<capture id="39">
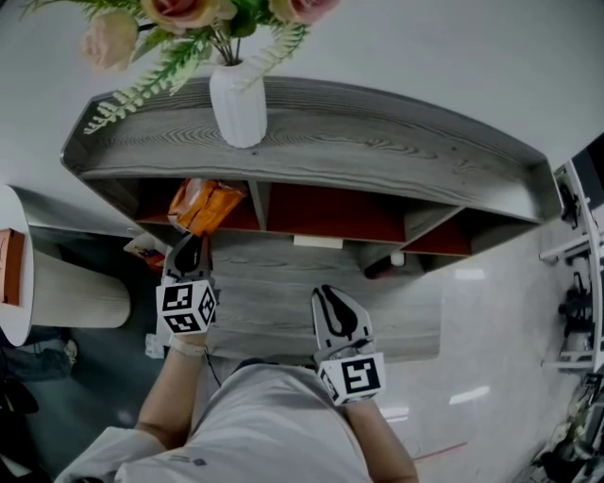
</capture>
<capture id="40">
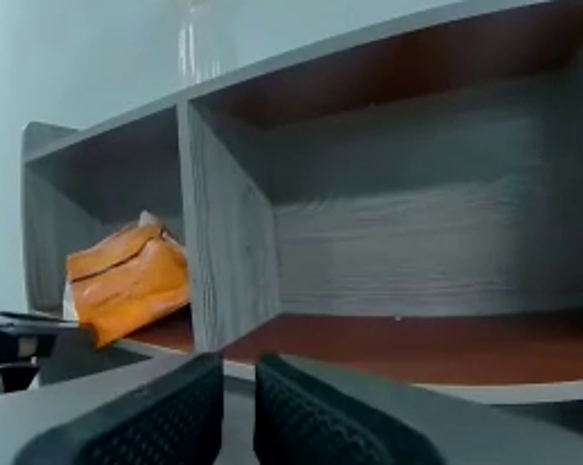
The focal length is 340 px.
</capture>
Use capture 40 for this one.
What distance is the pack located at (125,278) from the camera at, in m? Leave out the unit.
0.312
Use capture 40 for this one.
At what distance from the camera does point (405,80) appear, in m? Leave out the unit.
0.254
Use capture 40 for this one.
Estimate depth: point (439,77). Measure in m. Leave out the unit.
0.253
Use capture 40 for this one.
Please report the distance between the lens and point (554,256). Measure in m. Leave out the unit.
0.264
